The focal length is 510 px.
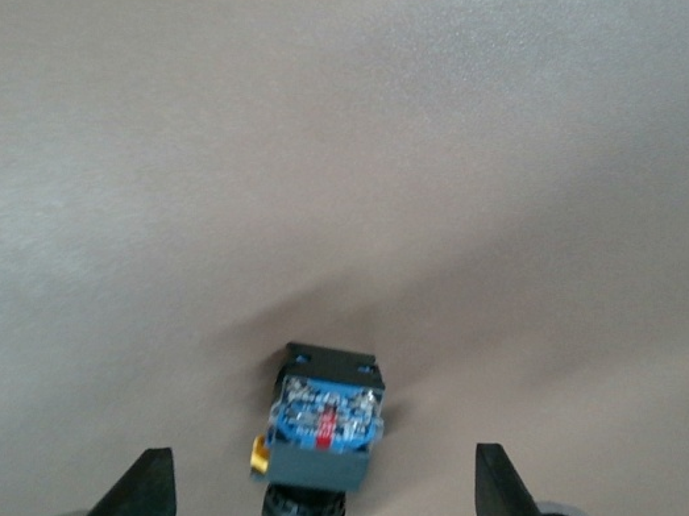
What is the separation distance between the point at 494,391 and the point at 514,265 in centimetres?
5.0

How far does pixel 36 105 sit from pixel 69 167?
0.021 metres

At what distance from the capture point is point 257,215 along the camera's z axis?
0.174 meters

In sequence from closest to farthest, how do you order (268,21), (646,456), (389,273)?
(268,21) → (389,273) → (646,456)

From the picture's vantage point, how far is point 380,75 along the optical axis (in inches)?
6.54

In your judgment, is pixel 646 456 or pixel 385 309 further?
pixel 646 456

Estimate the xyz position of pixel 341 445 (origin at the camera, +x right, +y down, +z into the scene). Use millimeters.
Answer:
(-1, 60, 163)

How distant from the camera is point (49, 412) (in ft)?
0.604

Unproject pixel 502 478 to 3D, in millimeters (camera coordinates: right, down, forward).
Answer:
(40, 55, 125)

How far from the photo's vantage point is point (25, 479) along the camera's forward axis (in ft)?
0.620

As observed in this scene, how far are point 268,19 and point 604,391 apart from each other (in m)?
0.183

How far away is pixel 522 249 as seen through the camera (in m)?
0.182

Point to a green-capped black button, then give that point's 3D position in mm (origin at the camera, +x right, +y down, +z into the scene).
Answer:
(316, 450), at (-9, 62, 163)

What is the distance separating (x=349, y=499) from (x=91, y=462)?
9.8cm

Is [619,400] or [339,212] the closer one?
[339,212]

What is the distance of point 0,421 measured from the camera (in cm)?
18.4

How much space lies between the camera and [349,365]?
0.177 metres

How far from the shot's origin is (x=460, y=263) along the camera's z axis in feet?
0.596
